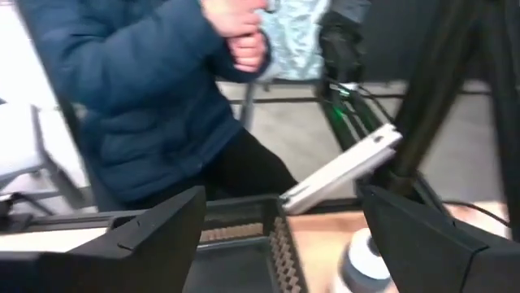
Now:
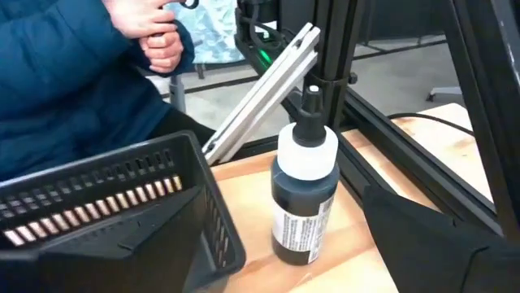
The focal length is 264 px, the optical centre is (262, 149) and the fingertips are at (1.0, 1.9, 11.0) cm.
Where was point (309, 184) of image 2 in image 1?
[370, 279]
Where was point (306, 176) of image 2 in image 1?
[368, 273]
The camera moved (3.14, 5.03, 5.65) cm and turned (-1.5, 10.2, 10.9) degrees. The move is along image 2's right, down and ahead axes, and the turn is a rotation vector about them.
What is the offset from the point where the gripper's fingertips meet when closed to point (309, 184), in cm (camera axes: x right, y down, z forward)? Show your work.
Same point in image 1: (370, 279)
Lens distortion: small
Without the rotation = (370, 279) rotated by (1.5, -10.2, -10.9) degrees = (338, 246)
Parallax in y = 246 − 184 = 62 px
Pixels from centre = 246 − 149 = 97 px
Depth = (focal length × move down − pixels from centre × move ahead) / parallax = (264 × 5.03 − 97 × 5.65) / 62 = (1327.92 − 548.05) / 62 = 779.87 / 62 = 12.6 cm
Right of the camera = (x − centre x) × depth / focal length = (309 − 262) × 12.6 / 264 = 2.2 cm
Down from the camera = (y − centre y) × depth / focal length = (184 − 149) × 12.6 / 264 = 1.7 cm
From the fingertips = (right, down, depth) − fingertips = (2.2, 1.7, 12.6) − (1.0, 1.9, 11.0) = (1.2, -0.2, 1.6) cm
Between the fingers? no
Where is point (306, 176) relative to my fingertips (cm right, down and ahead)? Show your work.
Same point in image 1: (368, 273)
Lens distortion: small
Without the rotation = (368, 273) rotated by (1.5, -10.2, -10.9) degrees = (335, 241)
Parallax in y = 241 − 176 = 65 px
Pixels from centre = 241 − 149 = 92 px
Depth = (focal length × move down − pixels from centre × move ahead) / parallax = (264 × 5.03 − 92 × 5.65) / 65 = (1327.92 − 519.8) / 65 = 808.12 / 65 = 12.4 cm
Right of the camera = (x − centre x) × depth / focal length = (306 − 262) × 12.4 / 264 = 2.1 cm
Down from the camera = (y − centre y) × depth / focal length = (176 − 149) × 12.4 / 264 = 1.3 cm
From the fingertips = (right, down, depth) − fingertips = (2.1, 1.3, 12.4) − (1.0, 1.9, 11.0) = (1.1, -0.6, 1.4) cm
Between the fingers? no
